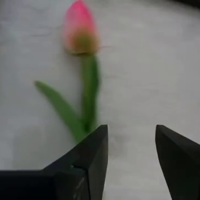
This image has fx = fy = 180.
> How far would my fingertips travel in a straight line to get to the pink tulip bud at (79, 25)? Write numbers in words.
eleven centimetres
